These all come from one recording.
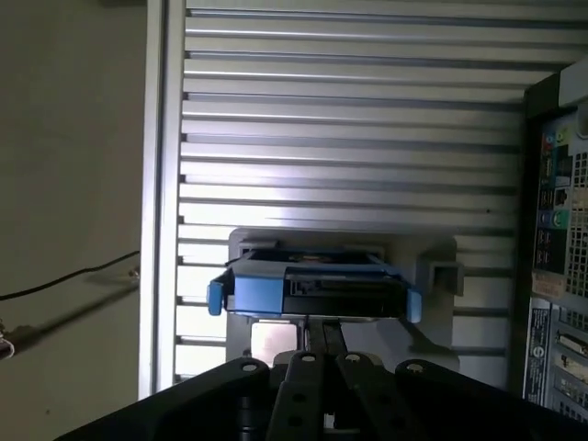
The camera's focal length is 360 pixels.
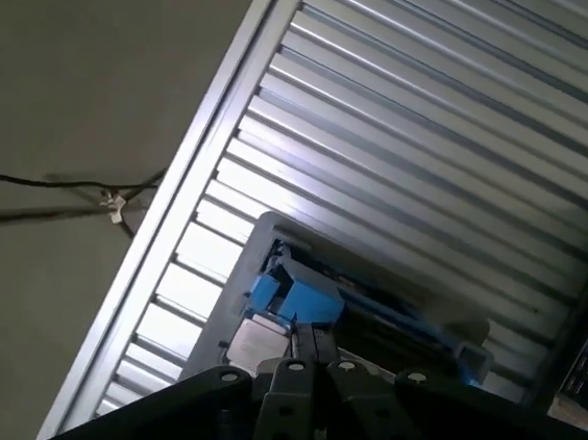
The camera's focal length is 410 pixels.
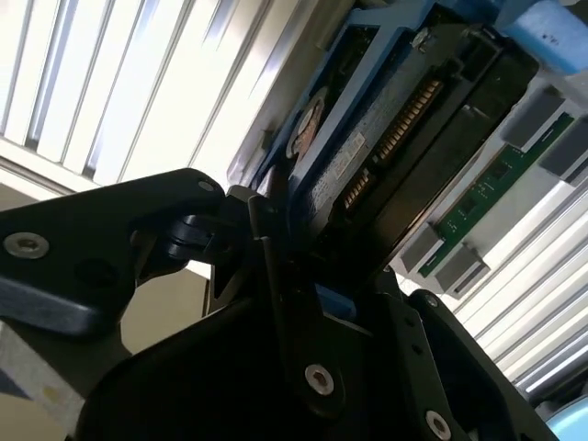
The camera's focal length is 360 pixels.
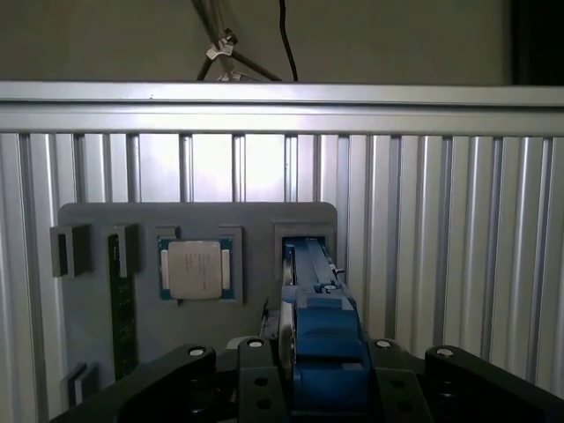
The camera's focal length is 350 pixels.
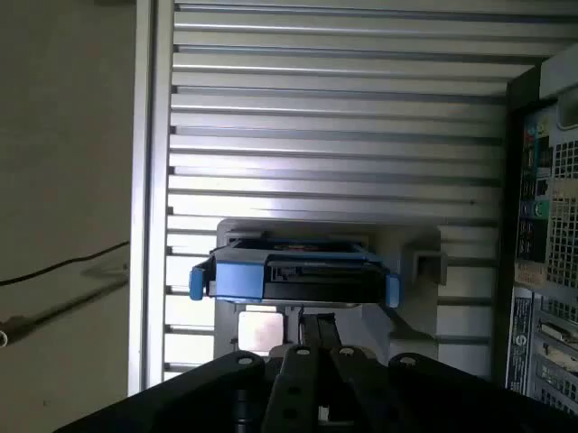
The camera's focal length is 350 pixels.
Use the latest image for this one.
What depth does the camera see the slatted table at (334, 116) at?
343 mm

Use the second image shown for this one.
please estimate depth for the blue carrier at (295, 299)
191 mm

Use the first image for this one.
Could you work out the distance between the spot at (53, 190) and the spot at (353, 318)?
1264 mm

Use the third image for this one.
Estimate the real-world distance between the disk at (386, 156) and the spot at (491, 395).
64 mm

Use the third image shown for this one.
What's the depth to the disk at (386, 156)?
97 mm

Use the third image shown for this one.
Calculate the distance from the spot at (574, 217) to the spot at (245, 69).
269 mm

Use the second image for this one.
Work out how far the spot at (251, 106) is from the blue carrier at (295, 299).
205 mm

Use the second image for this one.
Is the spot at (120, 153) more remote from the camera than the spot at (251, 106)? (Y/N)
Y

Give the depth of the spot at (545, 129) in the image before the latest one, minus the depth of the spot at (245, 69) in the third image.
38 mm

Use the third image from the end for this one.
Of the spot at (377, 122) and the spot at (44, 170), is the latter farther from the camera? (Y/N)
Y

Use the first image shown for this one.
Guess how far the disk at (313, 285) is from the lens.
196 mm

